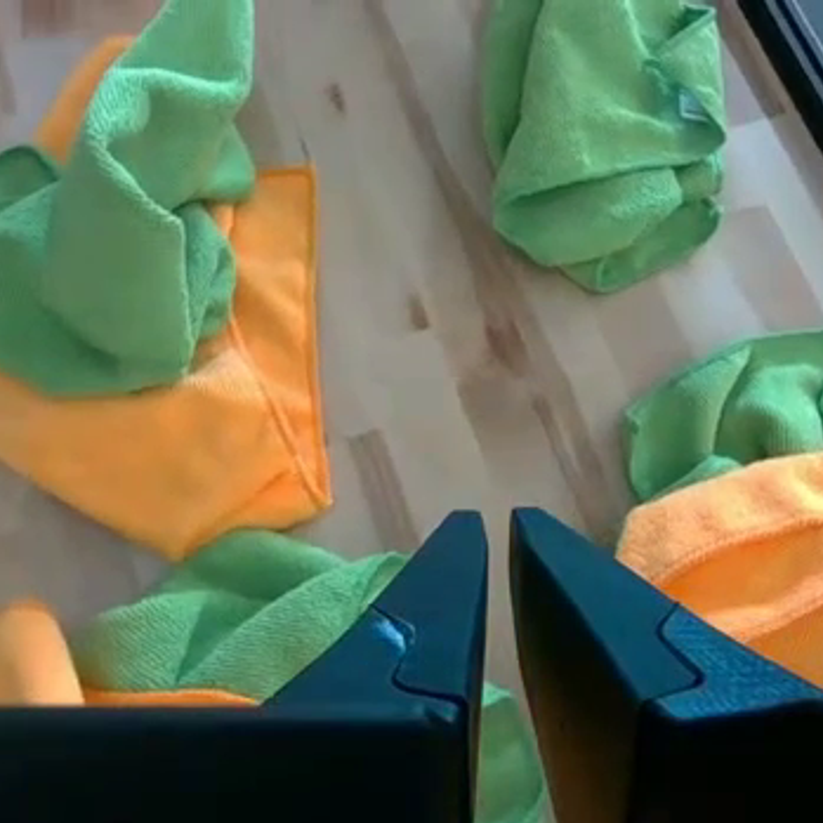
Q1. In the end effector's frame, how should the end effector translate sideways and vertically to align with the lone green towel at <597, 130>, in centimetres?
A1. 7.3 cm right and 5.7 cm up

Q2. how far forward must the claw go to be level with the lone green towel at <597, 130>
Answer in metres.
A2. 0.335 m

